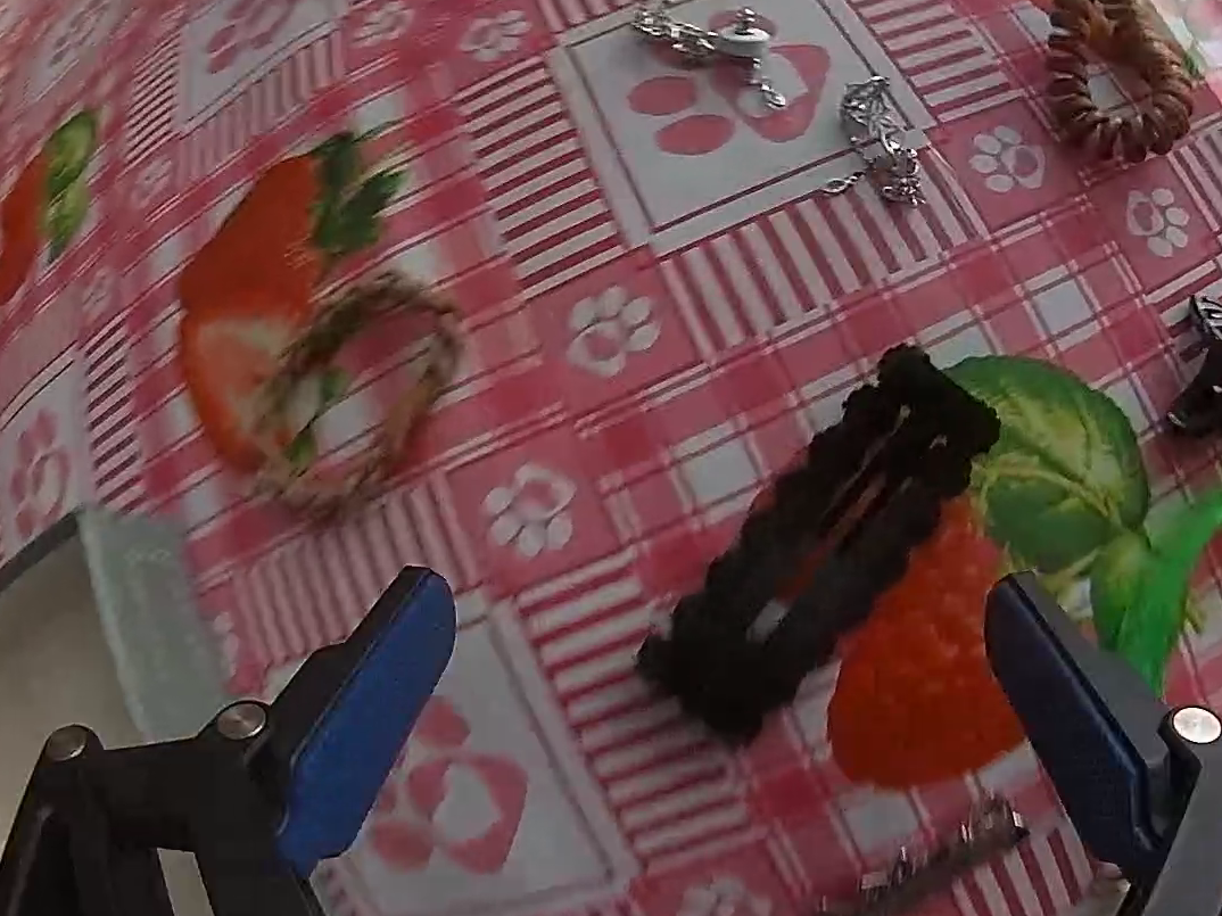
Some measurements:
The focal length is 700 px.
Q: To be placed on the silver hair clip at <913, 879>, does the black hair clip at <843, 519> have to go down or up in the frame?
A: down
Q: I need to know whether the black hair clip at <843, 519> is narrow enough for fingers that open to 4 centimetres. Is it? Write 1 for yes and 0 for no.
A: 1
